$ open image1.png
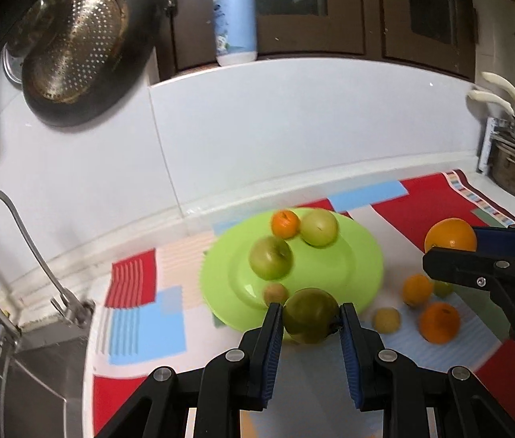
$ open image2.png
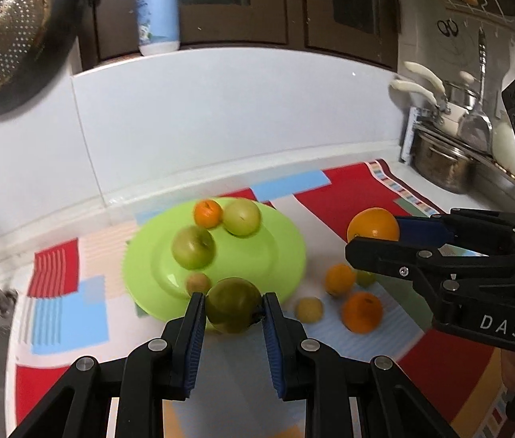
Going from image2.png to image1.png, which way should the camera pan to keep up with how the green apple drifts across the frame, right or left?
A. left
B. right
B.
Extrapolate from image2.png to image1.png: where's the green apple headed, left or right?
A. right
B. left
A.
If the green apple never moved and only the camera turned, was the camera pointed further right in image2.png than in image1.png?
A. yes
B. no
A.
